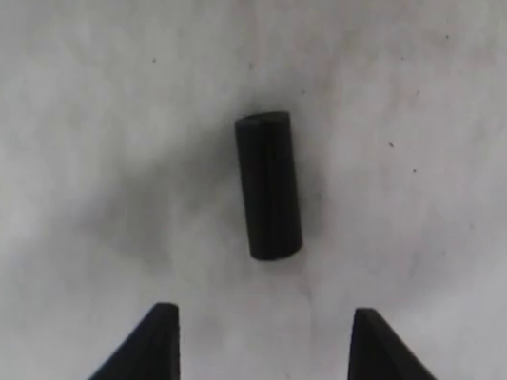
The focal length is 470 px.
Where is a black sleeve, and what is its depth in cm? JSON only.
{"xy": [267, 198], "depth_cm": 13.0}
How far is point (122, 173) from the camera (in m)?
0.13
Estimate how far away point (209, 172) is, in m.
0.14
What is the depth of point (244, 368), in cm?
15.9
